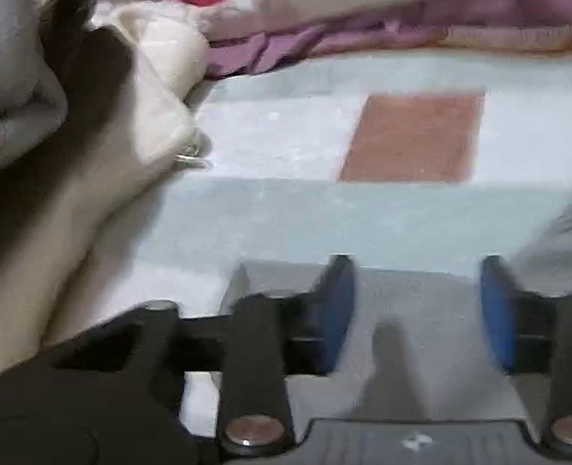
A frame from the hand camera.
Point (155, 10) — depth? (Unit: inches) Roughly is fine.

16

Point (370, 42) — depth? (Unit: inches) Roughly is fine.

14

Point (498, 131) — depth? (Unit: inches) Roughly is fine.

11

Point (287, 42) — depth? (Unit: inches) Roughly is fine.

15

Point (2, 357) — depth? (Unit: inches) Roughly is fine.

11

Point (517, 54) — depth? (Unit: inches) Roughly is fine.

12

